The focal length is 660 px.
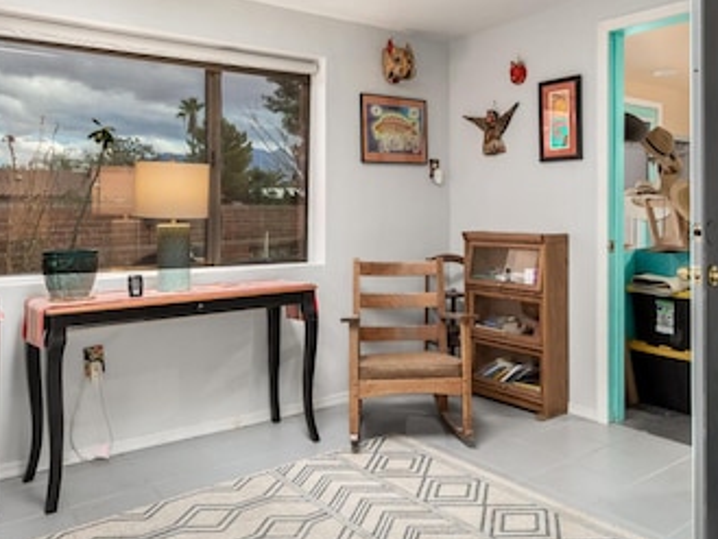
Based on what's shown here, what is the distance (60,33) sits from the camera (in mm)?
2977

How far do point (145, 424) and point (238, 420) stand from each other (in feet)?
1.61

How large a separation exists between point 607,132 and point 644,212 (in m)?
1.21

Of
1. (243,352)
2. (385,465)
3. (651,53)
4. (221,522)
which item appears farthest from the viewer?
(651,53)

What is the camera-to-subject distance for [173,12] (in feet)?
10.5

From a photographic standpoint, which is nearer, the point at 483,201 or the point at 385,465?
the point at 385,465

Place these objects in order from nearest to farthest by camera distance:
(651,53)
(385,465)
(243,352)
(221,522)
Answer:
(221,522), (385,465), (243,352), (651,53)

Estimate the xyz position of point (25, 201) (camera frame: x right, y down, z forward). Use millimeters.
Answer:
(-1538, -325, 3098)

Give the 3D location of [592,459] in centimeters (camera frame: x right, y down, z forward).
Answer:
(107, 85, 307)

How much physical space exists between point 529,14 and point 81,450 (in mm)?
3274

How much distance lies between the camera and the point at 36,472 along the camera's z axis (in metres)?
3.02

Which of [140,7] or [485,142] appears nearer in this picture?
[140,7]

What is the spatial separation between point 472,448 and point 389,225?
147 centimetres

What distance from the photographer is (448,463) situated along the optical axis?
3.05m

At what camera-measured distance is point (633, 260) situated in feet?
13.0

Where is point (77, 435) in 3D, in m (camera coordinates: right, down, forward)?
(-1.29, 0.74, 3.19)

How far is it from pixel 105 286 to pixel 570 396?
2527 millimetres

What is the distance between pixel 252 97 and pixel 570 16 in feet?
6.05

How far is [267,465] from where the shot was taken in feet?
10.1

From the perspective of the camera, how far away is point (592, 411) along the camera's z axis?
3.62 m

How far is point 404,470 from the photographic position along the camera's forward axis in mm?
2986

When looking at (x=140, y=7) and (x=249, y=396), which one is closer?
(x=140, y=7)

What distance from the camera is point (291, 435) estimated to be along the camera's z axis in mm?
3492
